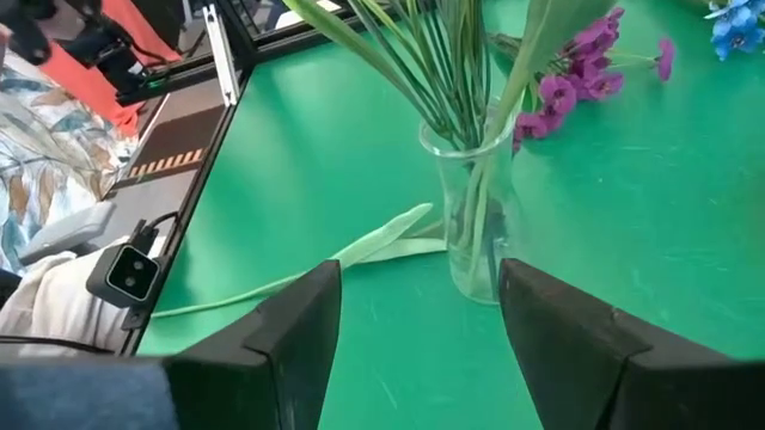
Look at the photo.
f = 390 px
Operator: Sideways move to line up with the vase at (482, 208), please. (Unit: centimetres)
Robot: 4 centimetres to the right
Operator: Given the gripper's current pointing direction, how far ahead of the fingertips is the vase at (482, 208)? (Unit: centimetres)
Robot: 9 centimetres
